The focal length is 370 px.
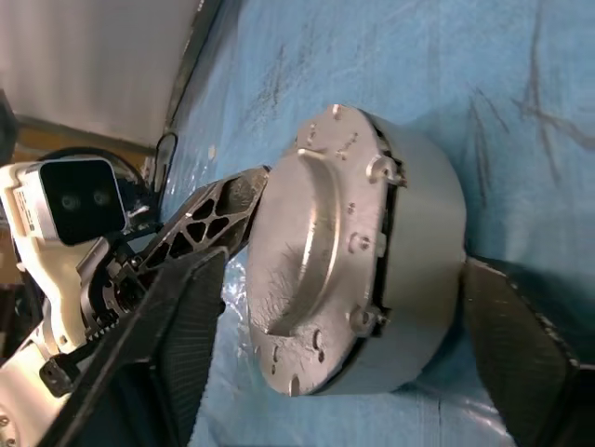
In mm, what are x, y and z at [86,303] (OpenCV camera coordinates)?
(-89, 33, 156)

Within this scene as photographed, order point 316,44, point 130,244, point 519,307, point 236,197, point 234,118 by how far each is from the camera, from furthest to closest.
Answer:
point 234,118 → point 316,44 → point 130,244 → point 236,197 → point 519,307

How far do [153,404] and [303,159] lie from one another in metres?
0.072

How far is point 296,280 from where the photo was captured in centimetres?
9.4

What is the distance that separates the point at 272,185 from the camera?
124 millimetres

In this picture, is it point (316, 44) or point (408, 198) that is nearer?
point (408, 198)

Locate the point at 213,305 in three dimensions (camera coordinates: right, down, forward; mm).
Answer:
(-20, 20, 92)

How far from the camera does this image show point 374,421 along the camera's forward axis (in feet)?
0.417

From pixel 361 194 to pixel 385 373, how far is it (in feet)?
0.153

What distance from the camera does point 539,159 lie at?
3.69 inches

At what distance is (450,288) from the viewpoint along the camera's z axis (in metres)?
0.090

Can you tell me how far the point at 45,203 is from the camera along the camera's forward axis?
15.8 cm

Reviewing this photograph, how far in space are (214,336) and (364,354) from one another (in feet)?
0.125

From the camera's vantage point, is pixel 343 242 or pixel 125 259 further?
pixel 125 259

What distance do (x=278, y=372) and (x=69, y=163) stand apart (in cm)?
13.9

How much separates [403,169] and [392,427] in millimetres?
85

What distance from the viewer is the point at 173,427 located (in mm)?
67

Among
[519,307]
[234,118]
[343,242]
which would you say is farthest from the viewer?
[234,118]

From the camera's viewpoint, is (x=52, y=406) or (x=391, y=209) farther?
(x=52, y=406)

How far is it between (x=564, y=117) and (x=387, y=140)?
0.045m

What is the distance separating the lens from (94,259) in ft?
0.531

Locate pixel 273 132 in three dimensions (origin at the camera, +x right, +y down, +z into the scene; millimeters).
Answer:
(-16, -70, 273)

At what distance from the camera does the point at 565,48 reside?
0.308 feet
